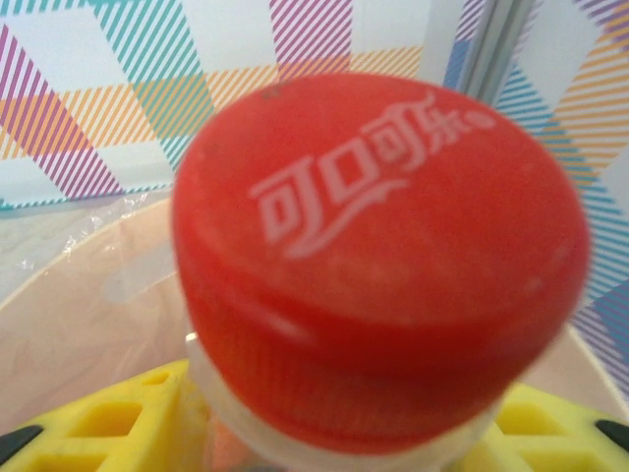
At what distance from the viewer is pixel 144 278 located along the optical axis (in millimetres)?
208

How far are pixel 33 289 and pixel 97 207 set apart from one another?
0.460m

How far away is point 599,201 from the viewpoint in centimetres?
35.2

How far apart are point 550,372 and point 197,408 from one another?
0.496 ft

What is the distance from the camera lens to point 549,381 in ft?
0.526

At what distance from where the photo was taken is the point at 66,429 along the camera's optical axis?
60 mm

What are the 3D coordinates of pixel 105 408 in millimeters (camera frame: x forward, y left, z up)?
(67, 36, -30)

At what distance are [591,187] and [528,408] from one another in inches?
14.94

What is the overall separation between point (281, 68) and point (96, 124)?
0.247m

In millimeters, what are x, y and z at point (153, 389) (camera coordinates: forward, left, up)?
(72, 29, -29)

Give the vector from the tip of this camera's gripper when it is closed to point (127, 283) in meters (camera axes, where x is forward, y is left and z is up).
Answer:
(0.111, 0.098, 0.010)

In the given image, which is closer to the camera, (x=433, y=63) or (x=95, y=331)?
(x=95, y=331)

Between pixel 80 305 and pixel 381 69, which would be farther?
pixel 381 69

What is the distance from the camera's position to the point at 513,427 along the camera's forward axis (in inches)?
2.58

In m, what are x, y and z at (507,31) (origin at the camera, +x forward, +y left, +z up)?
(0.420, -0.217, 0.225)

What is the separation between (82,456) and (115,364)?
192 mm

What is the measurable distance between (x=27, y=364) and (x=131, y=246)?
6.9 cm

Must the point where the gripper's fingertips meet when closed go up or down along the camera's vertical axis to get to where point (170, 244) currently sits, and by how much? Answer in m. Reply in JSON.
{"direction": "up", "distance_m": 0.031}

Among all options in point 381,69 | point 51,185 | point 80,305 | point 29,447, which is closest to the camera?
point 29,447

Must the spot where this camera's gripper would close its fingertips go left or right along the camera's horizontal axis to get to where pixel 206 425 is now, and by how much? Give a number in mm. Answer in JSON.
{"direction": "left", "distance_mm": 21}

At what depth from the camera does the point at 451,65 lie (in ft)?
1.598

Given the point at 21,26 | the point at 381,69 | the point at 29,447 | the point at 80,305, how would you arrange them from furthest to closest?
the point at 381,69
the point at 21,26
the point at 80,305
the point at 29,447

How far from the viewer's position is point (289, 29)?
1.384ft

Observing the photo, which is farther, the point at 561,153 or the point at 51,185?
the point at 51,185

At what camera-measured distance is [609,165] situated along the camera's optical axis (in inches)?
13.22

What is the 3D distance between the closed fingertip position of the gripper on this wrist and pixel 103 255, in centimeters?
13.5

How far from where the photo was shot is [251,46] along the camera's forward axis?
432mm
